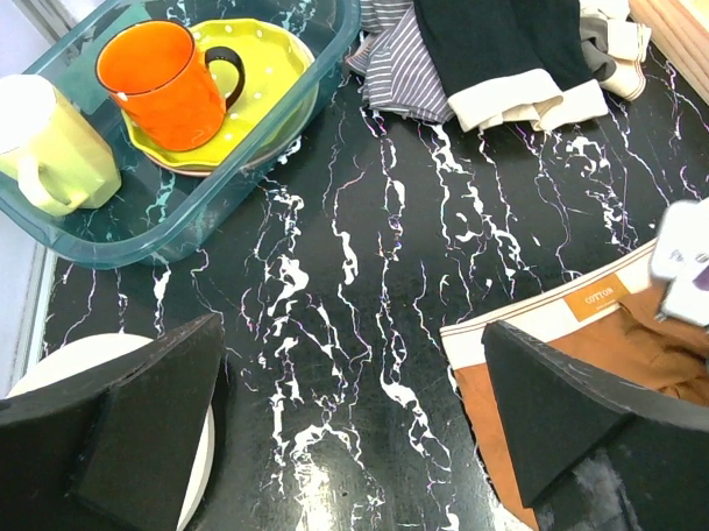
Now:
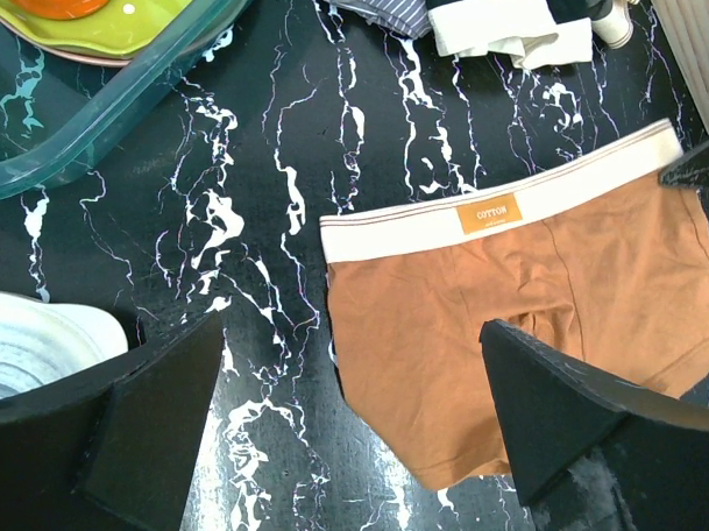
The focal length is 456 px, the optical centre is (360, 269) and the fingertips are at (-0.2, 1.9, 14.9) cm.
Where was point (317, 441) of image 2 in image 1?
[371, 464]
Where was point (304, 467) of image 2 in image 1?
[360, 488]
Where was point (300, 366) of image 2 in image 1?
[356, 394]
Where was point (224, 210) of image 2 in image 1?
[293, 269]
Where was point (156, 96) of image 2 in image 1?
[244, 191]
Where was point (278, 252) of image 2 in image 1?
[336, 299]
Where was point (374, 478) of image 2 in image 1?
[427, 502]
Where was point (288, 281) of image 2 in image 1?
[344, 322]
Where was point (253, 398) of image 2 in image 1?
[315, 423]
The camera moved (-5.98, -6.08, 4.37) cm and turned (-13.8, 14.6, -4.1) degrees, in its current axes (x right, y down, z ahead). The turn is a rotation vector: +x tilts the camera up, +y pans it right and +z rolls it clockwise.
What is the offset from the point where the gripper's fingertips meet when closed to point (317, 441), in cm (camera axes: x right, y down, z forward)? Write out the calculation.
In image 1: (371, 464)
Lens distortion: small
Corrected for the turn = (371, 464) rotated by (13.8, -14.6, 4.1) degrees = (246, 344)
Disparity in y = 344 - 441 = -97 px
Pixels from centre = 344 - 269 = 75 px
Depth = (focal length * move down - pixels from centre * move ahead) / disparity = (456 * (-6.08) - 75 * 4.37) / (-97) = (-2772.48 - 327.75) / (-97) = -3100.23 / (-97) = 32.0 cm
Right of the camera = (x - centre x) * depth / focal length = (317 - 360) * 32.0 / 456 = -3.0 cm
Down from the camera = (y - centre y) * depth / focal length = (441 - 269) * 32.0 / 456 = 12.1 cm
Offset = (right, down, depth) - fingertips = (-3.0, 12.1, 32.0) - (-0.2, 1.9, 14.9) = (-2.8, 10.2, 17.1) cm
Between the fingers? no
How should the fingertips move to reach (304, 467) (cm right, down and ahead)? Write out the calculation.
In image 1: (360, 488)
Lens distortion: small
Corrected for the turn = (360, 488) rotated by (13.8, -14.6, 4.1) degrees = (234, 365)
Disparity in y = 365 - 467 = -102 px
Pixels from centre = 365 - 269 = 96 px
Depth = (focal length * move down - pixels from centre * move ahead) / disparity = (456 * (-6.08) - 96 * 4.37) / (-102) = (-2772.48 - 419.52) / (-102) = -3192 / (-102) = 31.3 cm
Right of the camera = (x - centre x) * depth / focal length = (304 - 360) * 31.3 / 456 = -3.8 cm
Down from the camera = (y - centre y) * depth / focal length = (467 - 269) * 31.3 / 456 = 13.6 cm
Offset = (right, down, depth) - fingertips = (-3.8, 13.6, 31.3) - (-0.2, 1.9, 14.9) = (-3.6, 11.7, 16.4) cm
Between the fingers? no
